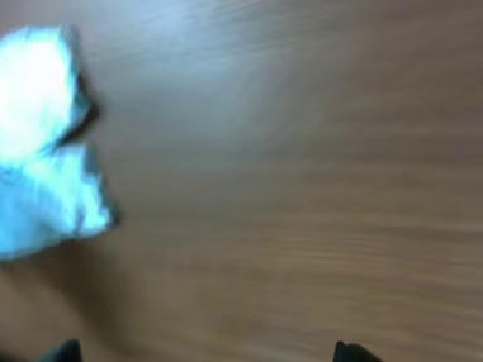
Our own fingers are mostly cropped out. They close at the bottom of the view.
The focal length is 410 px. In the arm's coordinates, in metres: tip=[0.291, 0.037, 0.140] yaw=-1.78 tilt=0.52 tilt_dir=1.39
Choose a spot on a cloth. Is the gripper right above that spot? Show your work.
Cloth: at (9, 185)
Spot straight below the gripper: (365, 169)
Gap right in the image ≈ -0.308 m
Gap up in the image ≈ -0.068 m
Image right, in the arm's axes = (cos(yaw), sin(yaw)) = (cos(-1.78), sin(-1.78)) = (-0.208, -0.978)
Image up, in the arm's axes = (-sin(yaw), cos(yaw)) = (0.978, -0.208)
Move = gap right · image right + gap up · image up = -0.308 · (-0.208, -0.978) + (-0.068) · (0.978, -0.208) = (-0.002, 0.315) m
New position = tip + move = (0.291, 0.037) + (-0.002, 0.315) = (0.289, 0.352) m
Length of the move = √((-0.002)² + 0.315²) = 0.315 m
Lined up (within 0.02 m)? 0.315 ≥ 0.02, so no
